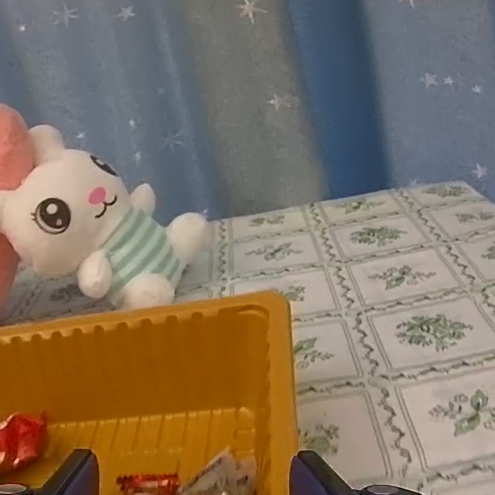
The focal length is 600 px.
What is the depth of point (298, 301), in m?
0.46
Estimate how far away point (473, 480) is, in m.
0.27
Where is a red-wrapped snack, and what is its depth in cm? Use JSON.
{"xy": [148, 493], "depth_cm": 29.6}
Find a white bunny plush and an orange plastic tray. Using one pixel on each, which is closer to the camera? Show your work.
White bunny plush: at (74, 217), depth ≈ 44.7 cm
Orange plastic tray: at (153, 389), depth ≈ 36.2 cm
Comparison: 36.2 < 44.7
Closer: orange plastic tray
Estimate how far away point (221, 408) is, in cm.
36.0
